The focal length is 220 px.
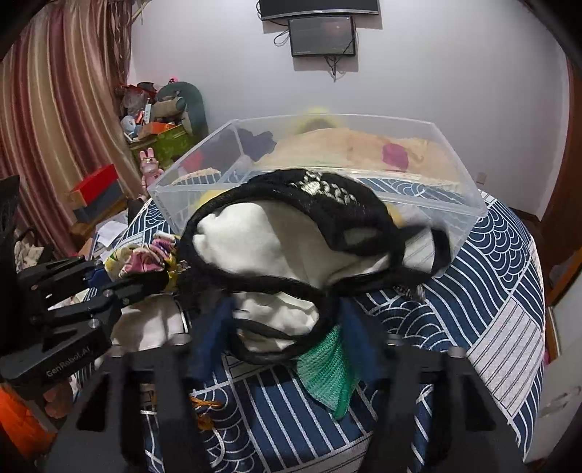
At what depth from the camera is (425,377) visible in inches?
2.25

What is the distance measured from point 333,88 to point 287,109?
35.1 centimetres

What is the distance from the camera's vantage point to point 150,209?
0.295m

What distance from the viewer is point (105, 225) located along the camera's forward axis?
27.99 inches

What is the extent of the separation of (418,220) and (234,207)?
0.101m

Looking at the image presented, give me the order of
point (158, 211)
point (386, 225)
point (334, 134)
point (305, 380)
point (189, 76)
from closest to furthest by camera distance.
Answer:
point (386, 225)
point (305, 380)
point (334, 134)
point (158, 211)
point (189, 76)

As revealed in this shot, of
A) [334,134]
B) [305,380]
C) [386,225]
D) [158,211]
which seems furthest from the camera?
[158,211]

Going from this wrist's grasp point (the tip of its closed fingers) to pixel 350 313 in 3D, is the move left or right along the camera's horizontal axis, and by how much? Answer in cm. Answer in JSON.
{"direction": "right", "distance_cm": 2.8}

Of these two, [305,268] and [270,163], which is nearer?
[305,268]

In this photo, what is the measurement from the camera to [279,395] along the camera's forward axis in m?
0.118

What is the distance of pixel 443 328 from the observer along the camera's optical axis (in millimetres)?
120

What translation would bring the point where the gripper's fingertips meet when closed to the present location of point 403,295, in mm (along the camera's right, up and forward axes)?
(85, -3, 14)

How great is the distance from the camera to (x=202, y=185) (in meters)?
0.150

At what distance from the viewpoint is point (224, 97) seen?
4.573 feet

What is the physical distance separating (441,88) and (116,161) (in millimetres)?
2335

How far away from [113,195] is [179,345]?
1.176 meters

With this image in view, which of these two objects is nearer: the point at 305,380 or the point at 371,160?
the point at 305,380

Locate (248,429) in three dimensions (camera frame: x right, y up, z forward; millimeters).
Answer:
(-23, -118, 104)

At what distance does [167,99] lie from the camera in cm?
133.0

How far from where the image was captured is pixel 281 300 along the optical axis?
10.2cm

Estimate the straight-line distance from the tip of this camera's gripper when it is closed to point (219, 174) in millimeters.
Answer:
192

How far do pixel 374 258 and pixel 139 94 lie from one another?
2.097 meters

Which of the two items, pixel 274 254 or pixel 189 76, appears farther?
pixel 189 76

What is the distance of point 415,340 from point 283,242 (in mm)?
109

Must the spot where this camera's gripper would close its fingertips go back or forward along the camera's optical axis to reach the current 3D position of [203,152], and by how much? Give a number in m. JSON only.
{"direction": "forward", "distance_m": 0.096}

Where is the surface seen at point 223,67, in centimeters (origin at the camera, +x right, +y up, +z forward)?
(-44.4, 125.9, 122.3)

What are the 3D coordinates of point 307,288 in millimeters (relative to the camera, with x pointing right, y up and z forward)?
(10, -22, 102)
